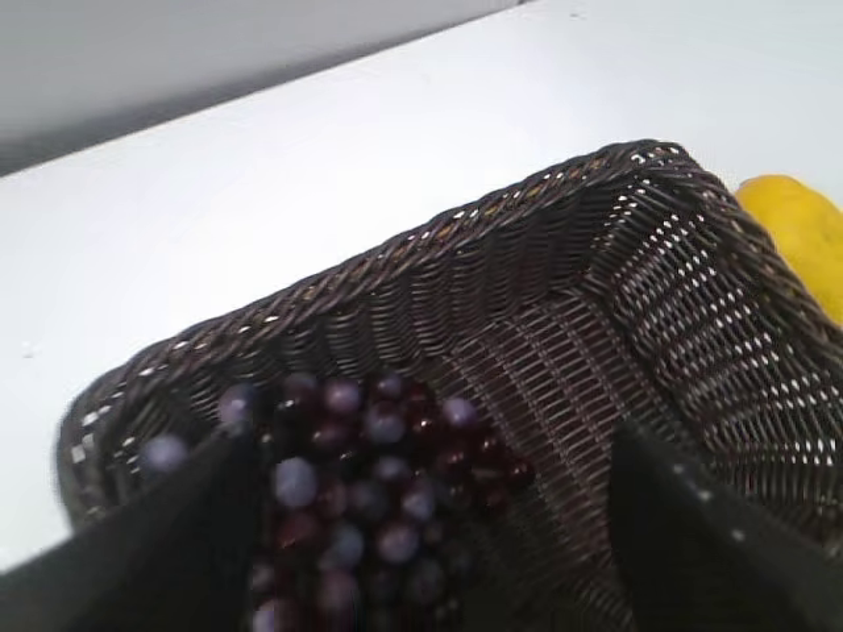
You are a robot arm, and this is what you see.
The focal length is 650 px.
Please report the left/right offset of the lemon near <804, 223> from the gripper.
21.0 cm to the right
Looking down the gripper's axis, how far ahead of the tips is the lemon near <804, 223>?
25.7 cm
